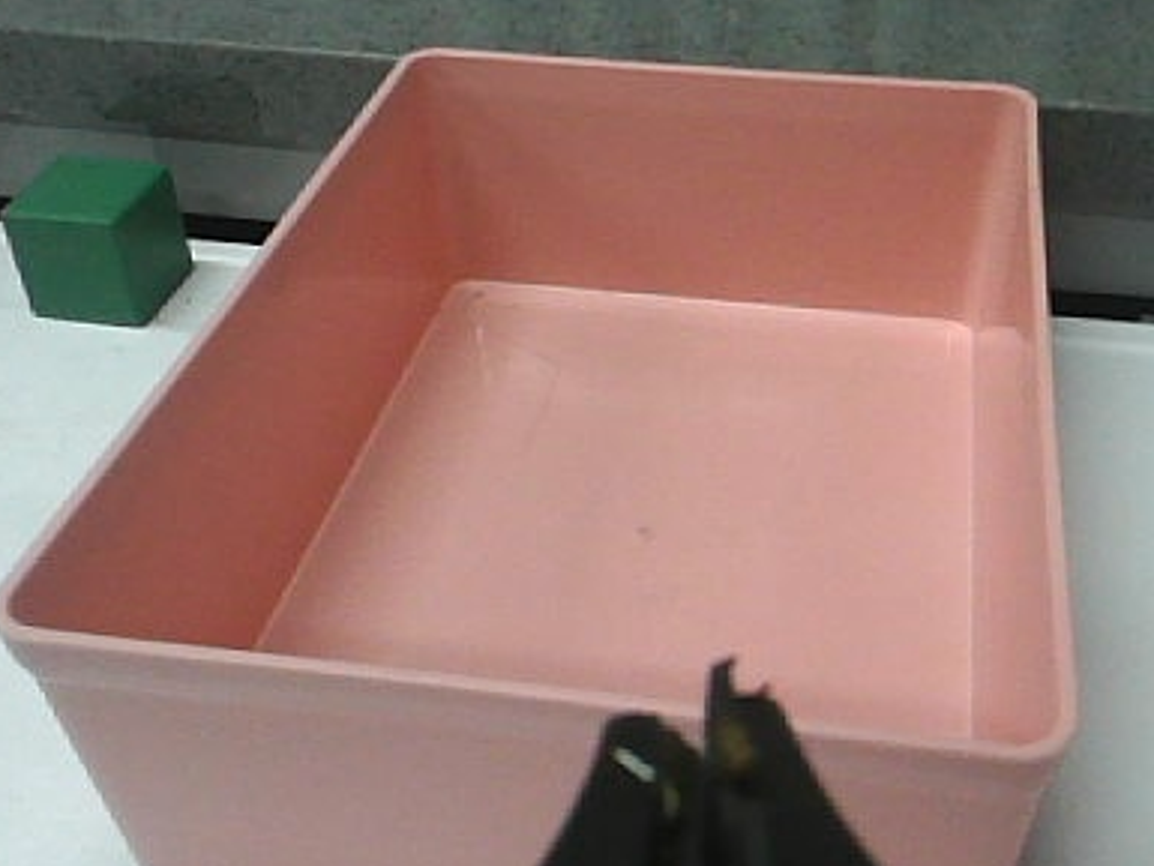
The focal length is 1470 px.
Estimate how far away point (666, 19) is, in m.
0.61
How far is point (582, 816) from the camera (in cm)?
9.5
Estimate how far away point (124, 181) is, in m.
0.59
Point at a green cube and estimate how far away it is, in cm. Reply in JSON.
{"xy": [97, 241], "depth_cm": 57.6}
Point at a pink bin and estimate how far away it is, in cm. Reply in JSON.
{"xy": [624, 376], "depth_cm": 56.8}
